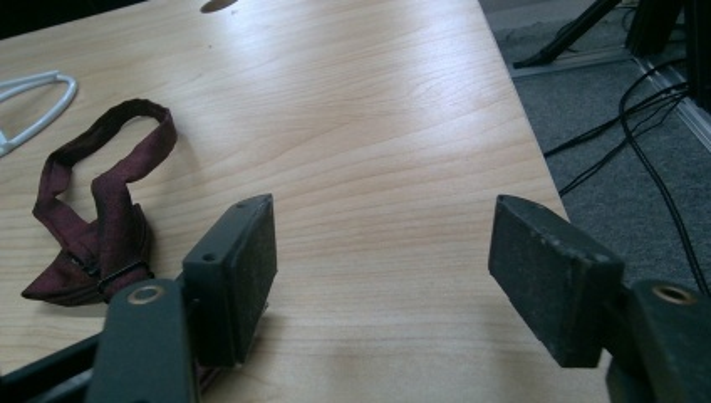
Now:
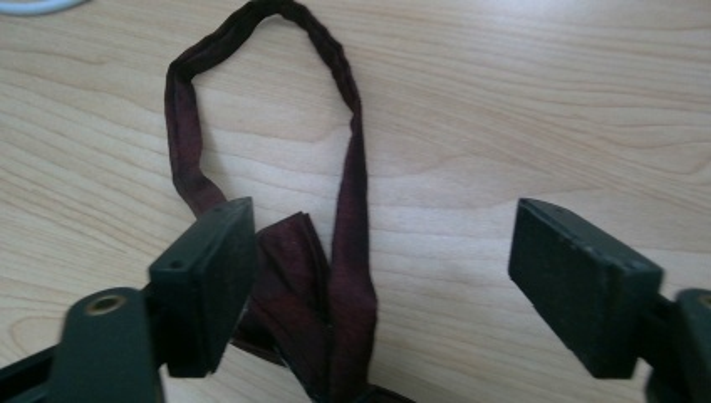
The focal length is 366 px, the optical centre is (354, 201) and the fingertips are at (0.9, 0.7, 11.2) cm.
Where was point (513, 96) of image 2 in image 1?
[287, 101]
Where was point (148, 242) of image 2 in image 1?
[12, 272]
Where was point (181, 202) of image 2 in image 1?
[45, 233]
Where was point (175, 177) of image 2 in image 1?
[34, 208]
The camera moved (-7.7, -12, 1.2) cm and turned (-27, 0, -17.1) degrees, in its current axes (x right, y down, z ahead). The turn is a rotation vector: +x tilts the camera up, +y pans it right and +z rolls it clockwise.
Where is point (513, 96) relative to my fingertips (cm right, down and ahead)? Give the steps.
In image 1: (287, 101)
Lens distortion: small
Corrected for the turn = (287, 101) rotated by (27, 0, 17.1) degrees = (340, -152)
Disparity in y = -152 - 96 = -248 px
Pixels from centre = -152 - 201 = -353 px
Depth = (focal length * move down - pixels from centre * move ahead) / disparity = (366 * (-12) - (-353) * 1.2) / (-248) = (-4392 - (-423.6)) / (-248) = -3968.4 / (-248) = 16.0 cm
Right of the camera = (x - centre x) * depth / focal length = (513 - 354) * 16.0 / 366 = 7.0 cm
Down from the camera = (y - centre y) * depth / focal length = (96 - 201) * 16.0 / 366 = -4.6 cm
From the fingertips = (right, down, depth) - fingertips = (7.0, -4.6, 16.0) - (0.9, 0.7, 11.2) = (6.1, -5.3, 4.8) cm
Would the fingertips close on that exact spot? no
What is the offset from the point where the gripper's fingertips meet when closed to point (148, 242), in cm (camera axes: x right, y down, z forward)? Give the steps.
In image 1: (12, 272)
Lens distortion: small
Corrected for the turn = (12, 272) rotated by (27, 0, 17.1) degrees = (2, -18)
Disparity in y = -18 - 242 = -260 px
Pixels from centre = -18 - 201 = -219 px
Depth = (focal length * move down - pixels from centre * move ahead) / disparity = (366 * (-12) - (-219) * 1.2) / (-260) = (-4392 - (-262.8)) / (-260) = -4129.2 / (-260) = 15.9 cm
Right of the camera = (x - centre x) * depth / focal length = (148 - 354) * 15.9 / 366 = -8.9 cm
Down from the camera = (y - centre y) * depth / focal length = (242 - 201) * 15.9 / 366 = 1.8 cm
From the fingertips = (right, down, depth) - fingertips = (-8.9, 1.8, 15.9) - (0.9, 0.7, 11.2) = (-9.8, 1.1, 4.7) cm
Would the fingertips close on that exact spot? no
